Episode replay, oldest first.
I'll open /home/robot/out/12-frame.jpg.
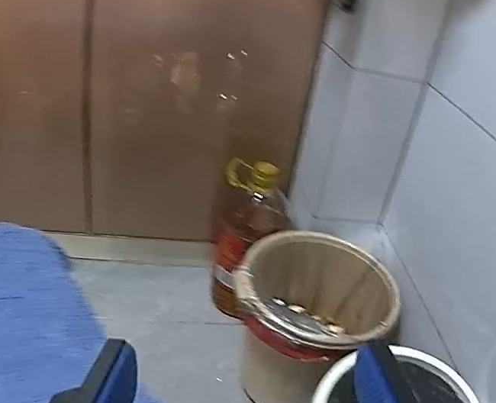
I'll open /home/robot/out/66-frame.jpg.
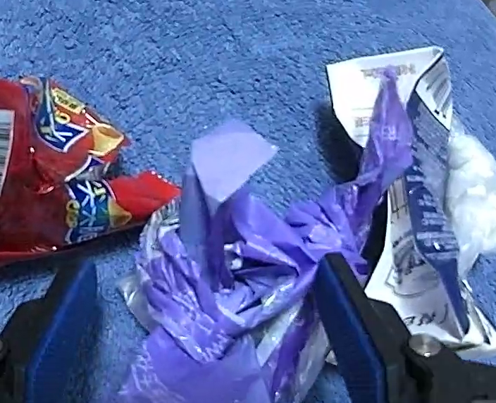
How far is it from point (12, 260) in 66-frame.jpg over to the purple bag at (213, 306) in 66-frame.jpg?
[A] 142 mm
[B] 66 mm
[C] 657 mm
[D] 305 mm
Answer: B
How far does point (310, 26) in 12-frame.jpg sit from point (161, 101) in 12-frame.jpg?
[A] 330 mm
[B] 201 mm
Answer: A
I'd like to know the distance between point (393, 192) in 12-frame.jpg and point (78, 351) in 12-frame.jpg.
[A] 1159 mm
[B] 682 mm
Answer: B
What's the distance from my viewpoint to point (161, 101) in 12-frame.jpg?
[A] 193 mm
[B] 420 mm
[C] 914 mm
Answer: C
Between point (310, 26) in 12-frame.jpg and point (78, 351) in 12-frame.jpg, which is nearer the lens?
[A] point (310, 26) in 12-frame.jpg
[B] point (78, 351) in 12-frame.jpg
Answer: B
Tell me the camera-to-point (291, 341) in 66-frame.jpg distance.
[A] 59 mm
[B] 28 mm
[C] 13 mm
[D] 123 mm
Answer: D
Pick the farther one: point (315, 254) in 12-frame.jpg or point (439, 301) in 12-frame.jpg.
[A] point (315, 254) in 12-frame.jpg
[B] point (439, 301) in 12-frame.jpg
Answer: A
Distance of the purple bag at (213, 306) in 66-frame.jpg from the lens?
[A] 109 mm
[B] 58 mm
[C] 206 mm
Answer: A
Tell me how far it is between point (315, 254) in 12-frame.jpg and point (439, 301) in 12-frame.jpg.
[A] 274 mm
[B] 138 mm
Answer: A
